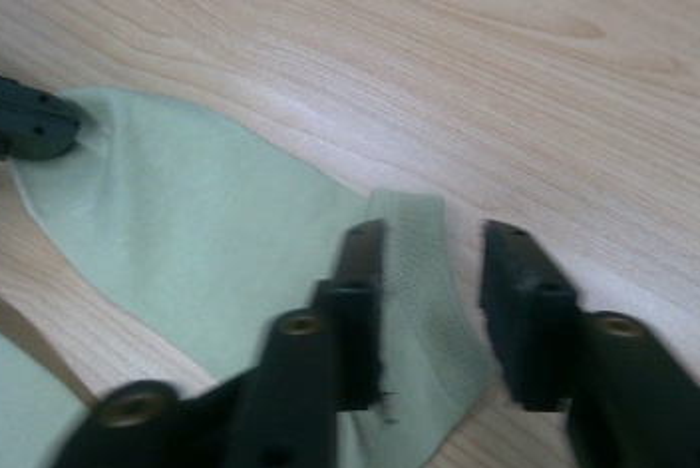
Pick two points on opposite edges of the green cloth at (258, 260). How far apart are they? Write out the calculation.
Actual size ≈ 7.8 cm
Endpoints: (189, 354), (322, 175)
Apparent size = √((322 - 189)² + (354 - 175)²) = 223 px
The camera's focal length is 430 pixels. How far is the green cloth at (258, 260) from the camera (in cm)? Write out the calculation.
Depth = focal length × actual size / apparent size = 430 × 7.8 / 223 = 15.0 cm
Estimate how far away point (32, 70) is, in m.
0.182
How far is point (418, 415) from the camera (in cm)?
13.6
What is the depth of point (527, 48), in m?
0.182
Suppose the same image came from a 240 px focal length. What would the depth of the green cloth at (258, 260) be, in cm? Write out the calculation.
Depth = focal length × actual size / apparent size = 240 × 7.8 / 223 = 8.4 cm
